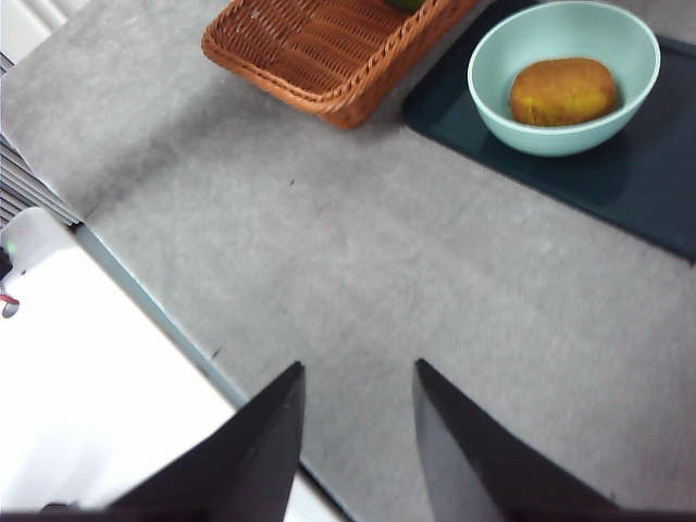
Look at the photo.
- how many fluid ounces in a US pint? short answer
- 16 US fluid ounces
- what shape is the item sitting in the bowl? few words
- A rounded oval
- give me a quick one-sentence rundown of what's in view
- A gripper is over a grey surface with a brown basket and a dark tray holding a pale teal bowl with a brownish-yellow item inside.
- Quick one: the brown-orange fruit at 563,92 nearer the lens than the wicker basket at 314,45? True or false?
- true
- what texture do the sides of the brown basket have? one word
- Woven
